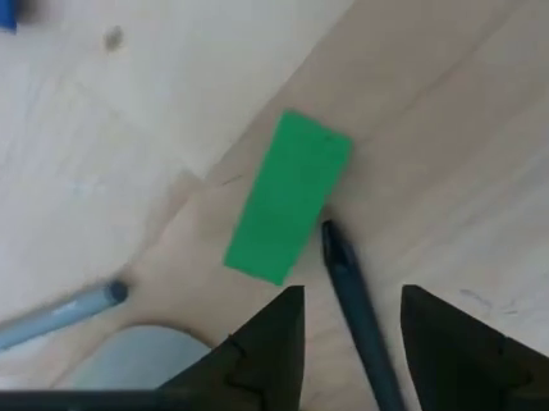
> Fingertips to the slim grey stick: how far? Roughly is fine.
0.08 meters
> quick check: the green eraser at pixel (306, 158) left or right of the tool tip
left
> Say the depth of the black pen. Roughly is fine.
0.12 meters
> What forward distance along the approach axis separates the fingertips from the green eraser? Roughly is fine.
0.01 meters
